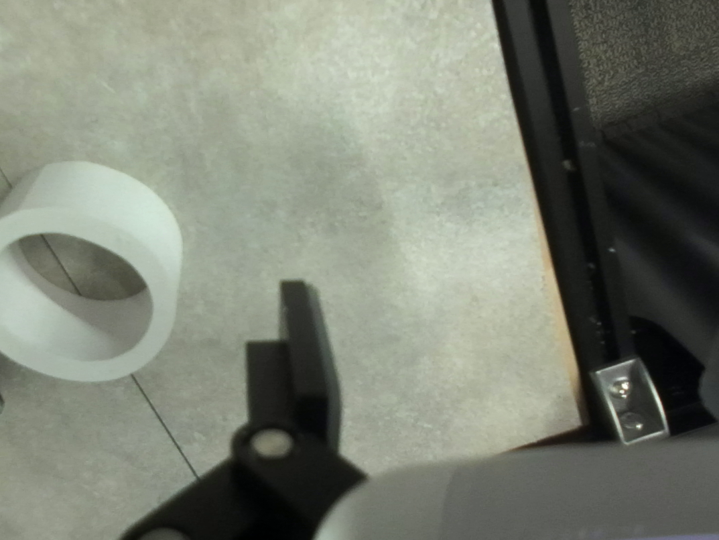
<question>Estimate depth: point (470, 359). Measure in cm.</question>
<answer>29.8</answer>
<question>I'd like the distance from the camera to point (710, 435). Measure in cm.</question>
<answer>31.1</answer>
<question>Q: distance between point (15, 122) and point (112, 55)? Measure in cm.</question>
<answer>4.0</answer>
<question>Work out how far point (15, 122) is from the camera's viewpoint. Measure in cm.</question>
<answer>22.4</answer>
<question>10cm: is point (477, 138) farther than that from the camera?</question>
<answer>yes</answer>
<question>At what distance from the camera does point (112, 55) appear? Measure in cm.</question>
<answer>22.1</answer>
